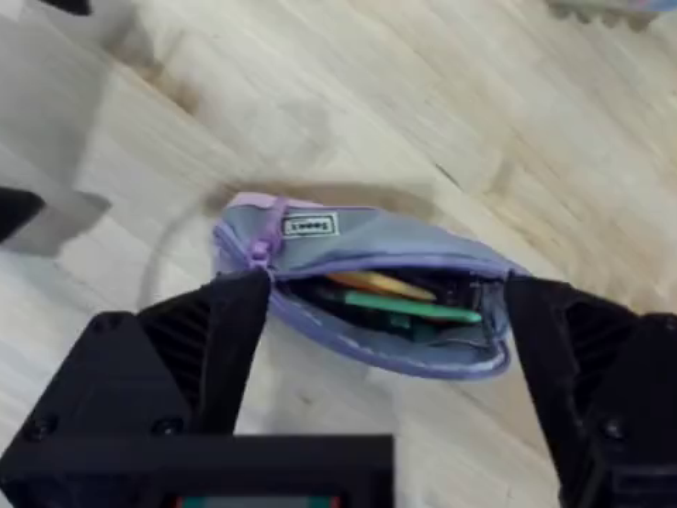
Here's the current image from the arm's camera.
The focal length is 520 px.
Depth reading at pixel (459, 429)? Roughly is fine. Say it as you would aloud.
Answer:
forty-three centimetres
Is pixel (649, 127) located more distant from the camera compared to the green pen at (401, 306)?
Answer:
yes
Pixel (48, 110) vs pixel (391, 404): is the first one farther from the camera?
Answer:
no
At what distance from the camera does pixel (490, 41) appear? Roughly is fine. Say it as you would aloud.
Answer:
forty-one centimetres
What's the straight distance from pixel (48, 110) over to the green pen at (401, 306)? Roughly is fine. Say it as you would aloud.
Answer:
twenty-seven centimetres
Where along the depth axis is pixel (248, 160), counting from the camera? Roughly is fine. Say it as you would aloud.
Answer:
thirty-nine centimetres
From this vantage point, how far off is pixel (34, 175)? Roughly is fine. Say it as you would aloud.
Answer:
thirty-seven centimetres
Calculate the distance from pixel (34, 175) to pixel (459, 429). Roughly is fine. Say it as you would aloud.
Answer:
thirty-seven centimetres
